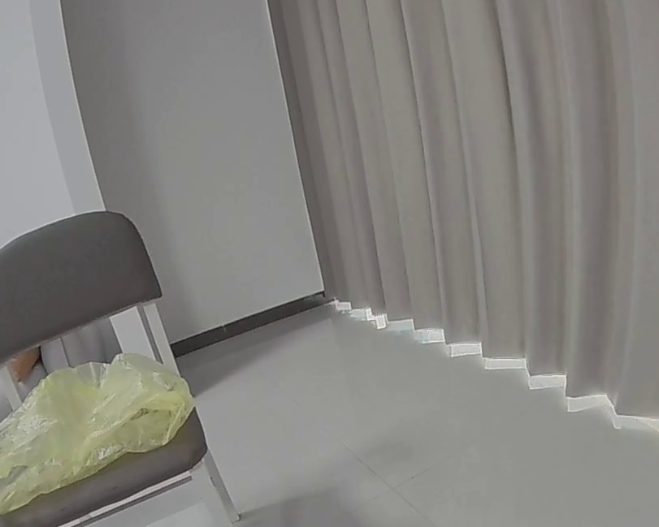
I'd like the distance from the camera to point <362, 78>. About 1.872 m from the camera.
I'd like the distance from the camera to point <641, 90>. About 0.845 m from the camera.
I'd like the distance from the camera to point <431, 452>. About 1.057 m from the camera.
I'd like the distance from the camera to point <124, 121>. About 2.209 m from the camera.
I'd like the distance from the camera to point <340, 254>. About 2.434 m from the camera.
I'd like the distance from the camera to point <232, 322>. About 2.516 m from the camera.
